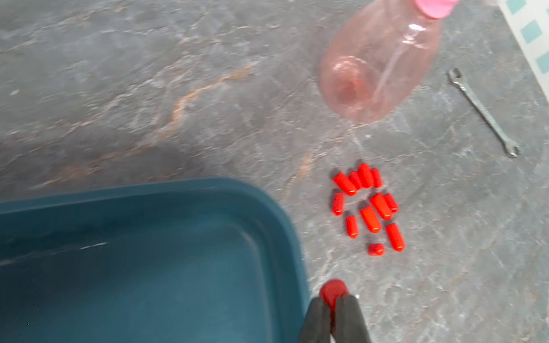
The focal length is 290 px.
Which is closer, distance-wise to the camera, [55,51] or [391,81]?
[391,81]

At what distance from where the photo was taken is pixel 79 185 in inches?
8.76

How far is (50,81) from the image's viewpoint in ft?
0.773

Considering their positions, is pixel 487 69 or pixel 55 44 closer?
pixel 55 44

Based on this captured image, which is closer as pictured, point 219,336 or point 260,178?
point 219,336

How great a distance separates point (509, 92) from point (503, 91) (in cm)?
1.3

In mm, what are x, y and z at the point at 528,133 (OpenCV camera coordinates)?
(356, -49, 349)

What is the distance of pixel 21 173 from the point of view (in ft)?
0.716

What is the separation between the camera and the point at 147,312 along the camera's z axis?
208mm

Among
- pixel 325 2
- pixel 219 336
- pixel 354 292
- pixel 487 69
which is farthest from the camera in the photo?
pixel 487 69

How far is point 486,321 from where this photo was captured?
0.261 m

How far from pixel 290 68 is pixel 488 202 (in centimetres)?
26.3

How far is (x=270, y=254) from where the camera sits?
8.71 inches

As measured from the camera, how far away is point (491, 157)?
12.54 inches

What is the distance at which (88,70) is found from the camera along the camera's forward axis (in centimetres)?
24.3

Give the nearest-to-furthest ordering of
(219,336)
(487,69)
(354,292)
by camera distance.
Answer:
(219,336) < (354,292) < (487,69)

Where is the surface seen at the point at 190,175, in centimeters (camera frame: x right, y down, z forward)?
(-6.1, 0.2, 23.8)

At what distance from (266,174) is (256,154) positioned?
1.8cm

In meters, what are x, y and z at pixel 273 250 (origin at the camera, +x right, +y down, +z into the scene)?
(0.002, 0.052, 0.215)

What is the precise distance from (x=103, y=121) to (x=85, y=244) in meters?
0.081

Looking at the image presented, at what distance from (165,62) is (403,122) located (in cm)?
23.7

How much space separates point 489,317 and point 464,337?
0.039 metres

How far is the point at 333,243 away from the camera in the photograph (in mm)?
248
